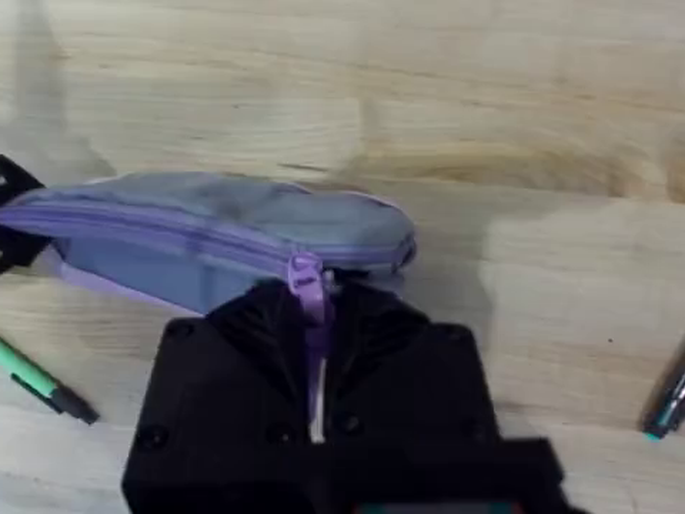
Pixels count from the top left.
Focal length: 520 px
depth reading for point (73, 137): 33 cm
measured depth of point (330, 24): 32 cm
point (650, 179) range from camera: 32 cm
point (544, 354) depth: 33 cm
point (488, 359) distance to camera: 33 cm
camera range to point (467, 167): 32 cm
